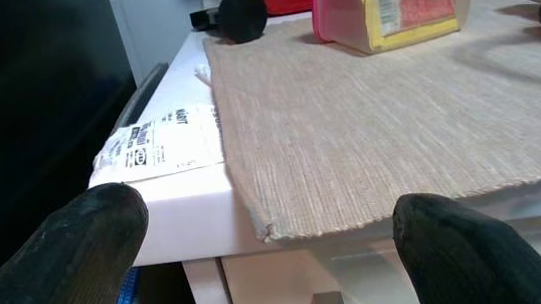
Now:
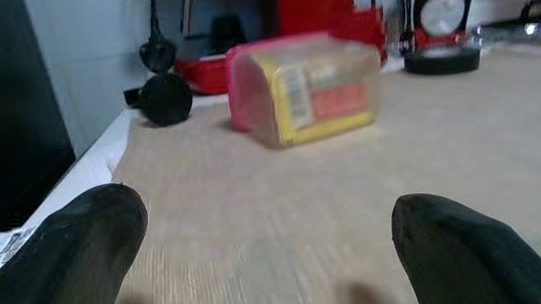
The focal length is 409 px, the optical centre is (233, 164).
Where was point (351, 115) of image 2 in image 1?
[439, 21]
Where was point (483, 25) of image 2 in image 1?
out of view
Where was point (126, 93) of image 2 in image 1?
[192, 15]
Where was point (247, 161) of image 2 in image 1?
[337, 65]
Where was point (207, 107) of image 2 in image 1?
[277, 25]
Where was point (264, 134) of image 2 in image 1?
[351, 42]
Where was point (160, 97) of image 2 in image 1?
[241, 11]
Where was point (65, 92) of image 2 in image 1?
[124, 20]
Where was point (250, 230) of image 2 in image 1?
[360, 116]
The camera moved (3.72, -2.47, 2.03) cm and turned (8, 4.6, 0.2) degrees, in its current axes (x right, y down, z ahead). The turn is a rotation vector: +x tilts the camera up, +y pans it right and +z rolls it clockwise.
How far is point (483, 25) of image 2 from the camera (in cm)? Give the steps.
In image 1: out of view, so can't triangulate
Depth by eye ≈ 58.5 cm
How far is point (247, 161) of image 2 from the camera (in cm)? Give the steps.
In image 1: (337, 65)
Lens distortion: small
With the camera's turn undone = (337, 65) rotated by (-8, -4.6, -0.2) degrees = (300, 125)
Parallax in x = 300 − 247 = 53 px
Pixels from centre = 300 − 233 = 67 px
Depth = (focal length × move right − pixels from centre × move ahead) / parallax = (409 × 3.72 − 67 × 2.03) / 53 = (1521.48 − 136.01) / 53 = 1385.47 / 53 = 26.1 cm
